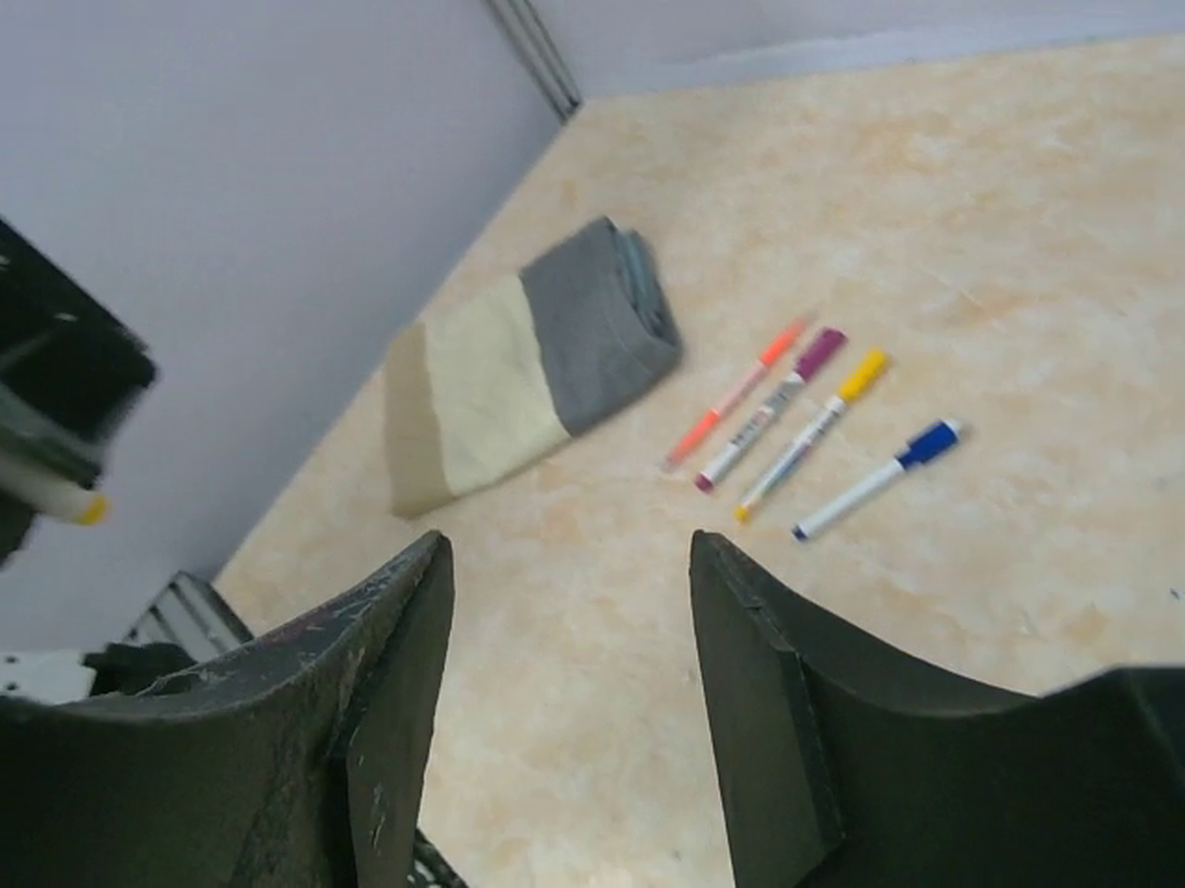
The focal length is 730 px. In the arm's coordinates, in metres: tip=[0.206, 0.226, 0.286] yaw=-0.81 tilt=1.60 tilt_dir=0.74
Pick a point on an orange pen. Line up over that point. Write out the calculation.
Orange pen: pixel (774, 350)
Where the gripper would land: (874, 843)
Gap right in the image: about 0.018 m, after correcting for the viewing angle (in raw pixels, the point is left of the landing spot)
Gap up in the image: about 0.305 m
Image right, in the arm's axes = (cos(yaw), sin(yaw)) = (cos(-0.81), sin(-0.81)) = (0.689, -0.724)
Image up, in the arm's axes = (-sin(yaw), cos(yaw)) = (0.724, 0.689)
Move = gap right * image right + gap up * image up = 0.018 * (0.689, -0.724) + 0.305 * (0.724, 0.689) = (0.233, 0.197) m
Goal = tip + move = (0.206, 0.226) + (0.233, 0.197) = (0.439, 0.423) m
Distance to move = sqrt(0.233^2 + 0.197^2) = 0.305 m
Already lined up (within 0.02 m)? 0.305 >= 0.02, so no
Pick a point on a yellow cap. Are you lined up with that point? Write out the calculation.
Yellow cap: pixel (874, 361)
Where the gripper would land: (874, 843)
Gap right in the image: about 0.075 m
Gap up in the image: about 0.259 m
Image right, in the arm's axes = (cos(yaw), sin(yaw)) = (cos(-0.81), sin(-0.81)) = (0.689, -0.724)
Image up, in the arm's axes = (-sin(yaw), cos(yaw)) = (0.724, 0.689)
Move = gap right * image right + gap up * image up = 0.075 * (0.689, -0.724) + 0.259 * (0.724, 0.689) = (0.239, 0.124) m
Goal = tip + move = (0.206, 0.226) + (0.239, 0.124) = (0.445, 0.350) m
Distance to move = sqrt(0.239^2 + 0.124^2) = 0.269 m
Lined up (within 0.02 m)? 0.269 >= 0.02, so no
